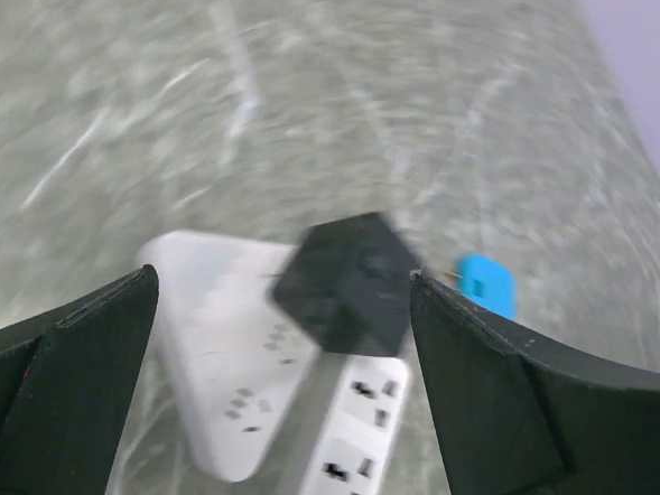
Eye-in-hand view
1. If this photo were turned upside down, would the black cube socket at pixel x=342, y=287 show up to the left or right of the white adapter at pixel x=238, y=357?
left
2. Scanning the photo from right to left, which object comes up first: the white adapter or the black cube socket?
the black cube socket
